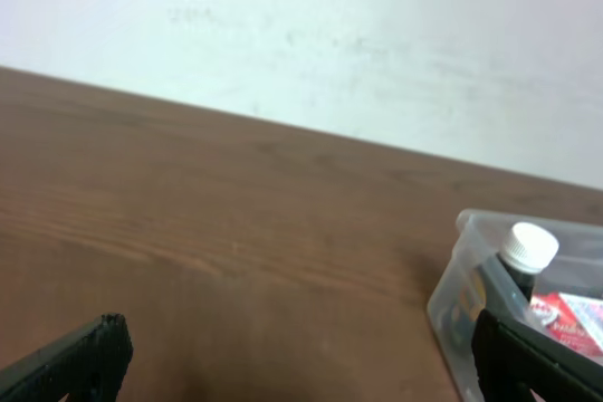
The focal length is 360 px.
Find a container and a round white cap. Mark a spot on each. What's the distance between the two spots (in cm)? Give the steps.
Container: pixel (601, 256), depth ≈ 32.3 cm
Round white cap: pixel (529, 249), depth ≈ 23.8 cm
Offset in the image plane ≈ 12.2 cm
Depth offset = 32.3 - 23.8 = 8.5 cm
Total distance = sqrt(offset in the image plane^2 + depth offset^2) = sqrt(12.2^2 + 8.5^2) = 14.9 cm
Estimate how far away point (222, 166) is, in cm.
46.3
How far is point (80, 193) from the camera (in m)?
0.366
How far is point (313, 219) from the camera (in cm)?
40.7
